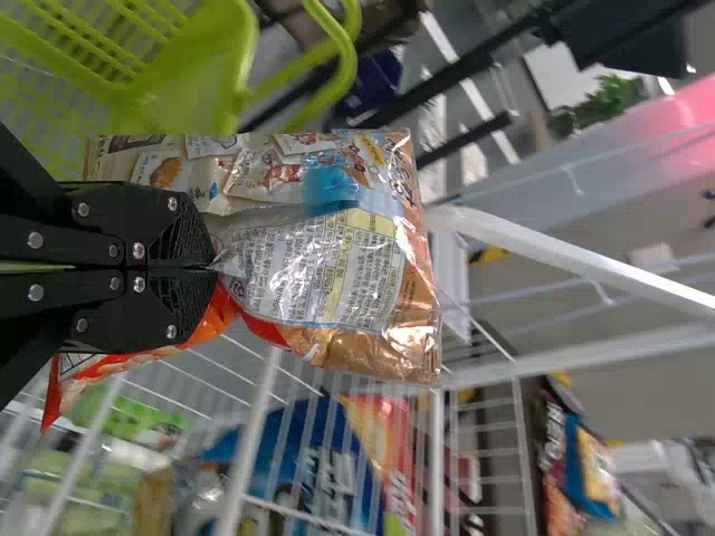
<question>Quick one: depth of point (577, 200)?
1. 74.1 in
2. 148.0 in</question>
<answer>1</answer>
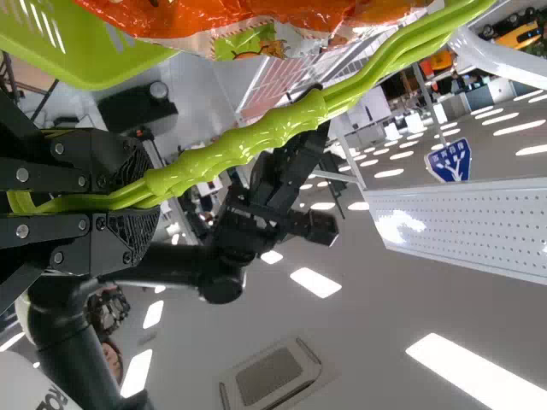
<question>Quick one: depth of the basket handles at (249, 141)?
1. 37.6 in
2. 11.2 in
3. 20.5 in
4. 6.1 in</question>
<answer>4</answer>
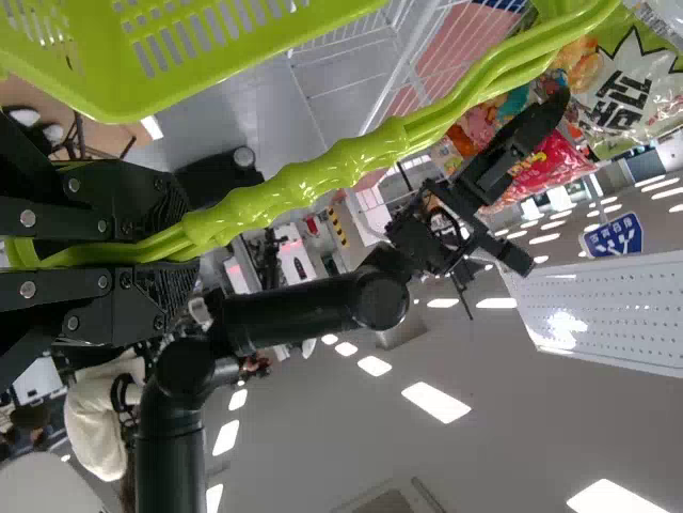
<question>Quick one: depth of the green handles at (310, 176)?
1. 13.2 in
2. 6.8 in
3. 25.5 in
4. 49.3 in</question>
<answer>2</answer>
